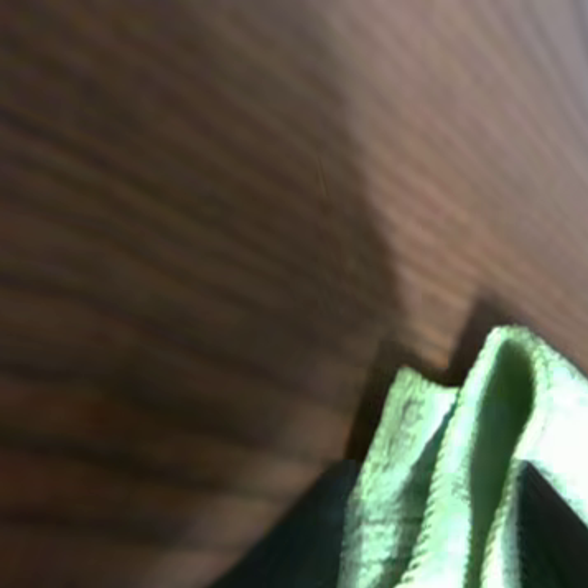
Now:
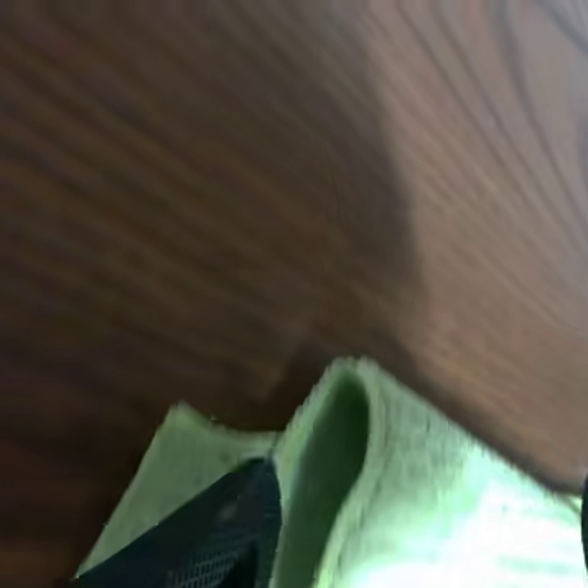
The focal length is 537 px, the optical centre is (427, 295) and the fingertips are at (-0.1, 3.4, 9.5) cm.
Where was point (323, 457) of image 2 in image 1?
[496, 404]
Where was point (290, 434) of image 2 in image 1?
[466, 389]
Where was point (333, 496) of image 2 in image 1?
[509, 434]
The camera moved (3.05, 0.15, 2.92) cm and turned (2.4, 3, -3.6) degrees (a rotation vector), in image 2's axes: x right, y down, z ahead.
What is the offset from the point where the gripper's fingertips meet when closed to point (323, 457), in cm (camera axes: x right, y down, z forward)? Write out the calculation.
Match in image 1: (496, 404)
Lens distortion: small
With the camera's turn undone = (496, 404) rotated by (-2.4, -3, 3.6) degrees = (460, 430)
Shift in x = 460 − 323 = 137 px
Pixels from centre = 460 − 427 = 33 px
Depth = (focal length × move right − pixels from centre × move ahead) ÷ shift = (537 × 3.05 − 33 × 2.92) ÷ 137 = (1637.85 − 96.36) ÷ 137 = 1541.49 ÷ 137 = 11.3 cm
Right of the camera = (x − centre x) × depth ÷ focal length = (323 − 427) × 11.3 ÷ 537 = -2.2 cm
Down from the camera = (y − centre y) × depth ÷ focal length = (457 − 295) × 11.3 ÷ 537 = 3.4 cm
Offset = (right, down, depth) − fingertips = (-2.2, 3.4, 11.3) − (-0.1, 3.4, 9.5) = (-2.1, 0.0, 1.8) cm
Is that point where the fingertips would close? maybe
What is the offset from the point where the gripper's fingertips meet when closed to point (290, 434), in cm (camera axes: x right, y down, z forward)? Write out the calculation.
Match in image 1: (466, 389)
Lens distortion: small
With the camera's turn undone = (466, 389) rotated by (-2.4, -3, 3.6) degrees = (431, 414)
Shift in x = 431 − 290 = 141 px
Pixels from centre = 431 − 427 = 4 px
Depth = (focal length × move right − pixels from centre × move ahead) ÷ shift = (537 × 3.05 − 4 × 2.92) ÷ 141 = (1637.85 − 11.68) ÷ 141 = 1626.17 ÷ 141 = 11.5 cm
Right of the camera = (x − centre x) × depth ÷ focal length = (290 − 427) × 11.5 ÷ 537 = -2.9 cm
Down from the camera = (y − centre y) × depth ÷ focal length = (434 − 295) × 11.5 ÷ 537 = 3.0 cm
Offset = (right, down, depth) − fingertips = (-2.9, 3.0, 11.5) − (-0.1, 3.4, 9.5) = (-2.8, -0.4, 2.0) cm
Is that point where the fingertips would close? no
